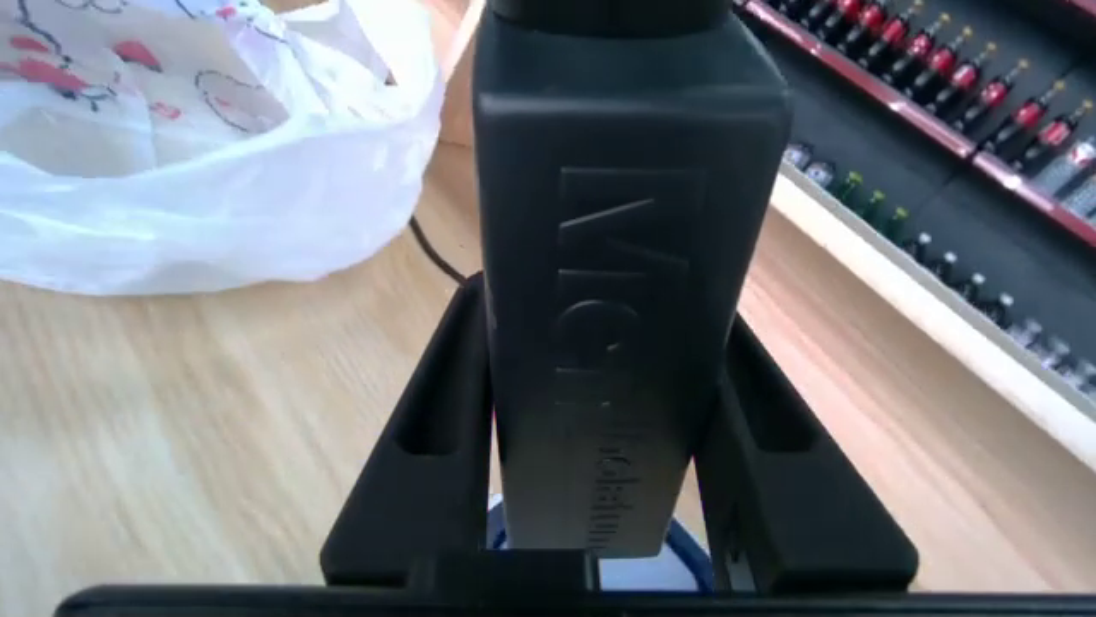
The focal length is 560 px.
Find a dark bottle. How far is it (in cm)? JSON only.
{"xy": [648, 151], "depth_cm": 6.0}
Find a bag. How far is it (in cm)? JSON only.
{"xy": [218, 127], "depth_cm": 37.6}
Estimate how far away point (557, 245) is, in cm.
6.8
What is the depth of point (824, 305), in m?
0.439
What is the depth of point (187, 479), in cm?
19.8
